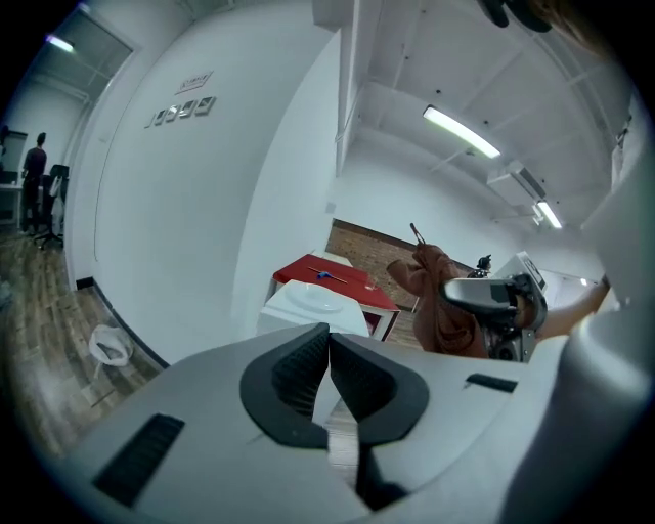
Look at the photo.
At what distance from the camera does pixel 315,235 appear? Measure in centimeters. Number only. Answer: 223.6
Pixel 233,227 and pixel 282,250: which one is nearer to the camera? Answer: pixel 233,227
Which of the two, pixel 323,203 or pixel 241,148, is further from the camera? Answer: pixel 323,203
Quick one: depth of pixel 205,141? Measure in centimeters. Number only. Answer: 41.2
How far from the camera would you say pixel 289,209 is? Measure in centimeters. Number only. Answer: 80.5
